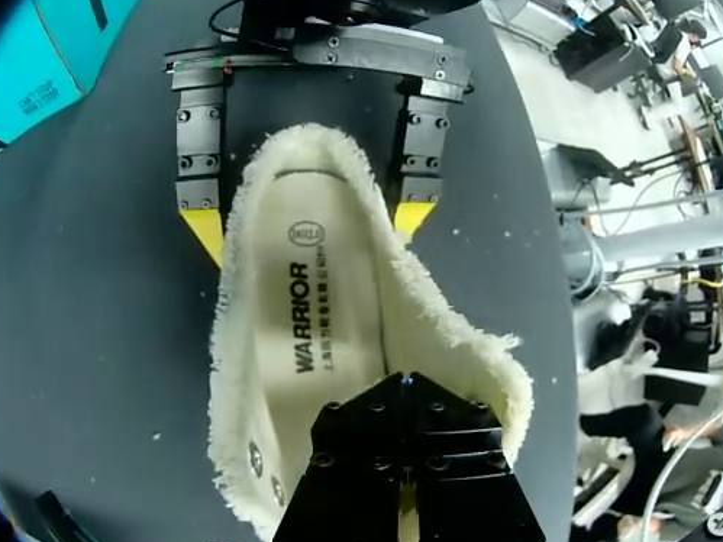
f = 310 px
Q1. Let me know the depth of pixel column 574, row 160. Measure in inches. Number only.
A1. 29.9

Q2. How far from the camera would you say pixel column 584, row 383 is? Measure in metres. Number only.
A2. 1.165

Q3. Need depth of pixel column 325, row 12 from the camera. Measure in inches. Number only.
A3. 3.0

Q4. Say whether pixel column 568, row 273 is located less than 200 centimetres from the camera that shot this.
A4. Yes

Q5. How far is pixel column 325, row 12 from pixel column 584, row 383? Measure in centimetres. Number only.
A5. 169.6

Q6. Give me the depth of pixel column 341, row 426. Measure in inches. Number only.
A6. 3.0

